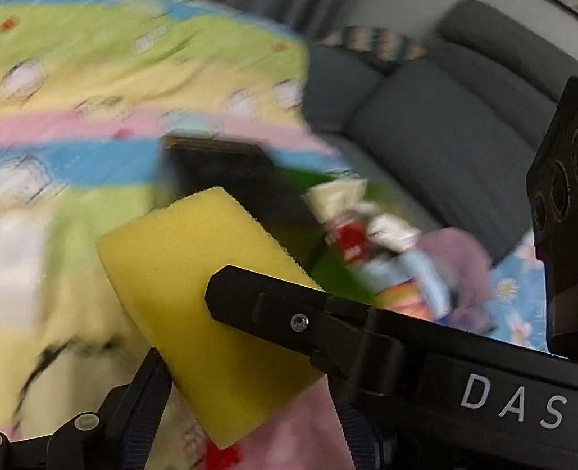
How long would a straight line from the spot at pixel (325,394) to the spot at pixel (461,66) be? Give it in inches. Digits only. 40.9
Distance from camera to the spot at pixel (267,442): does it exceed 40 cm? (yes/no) No
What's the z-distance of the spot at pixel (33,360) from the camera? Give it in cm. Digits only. 18.4
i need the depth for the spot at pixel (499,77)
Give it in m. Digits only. 0.828
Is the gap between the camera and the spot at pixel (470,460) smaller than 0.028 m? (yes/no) No
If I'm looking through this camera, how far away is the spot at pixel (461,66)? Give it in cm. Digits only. 88.8
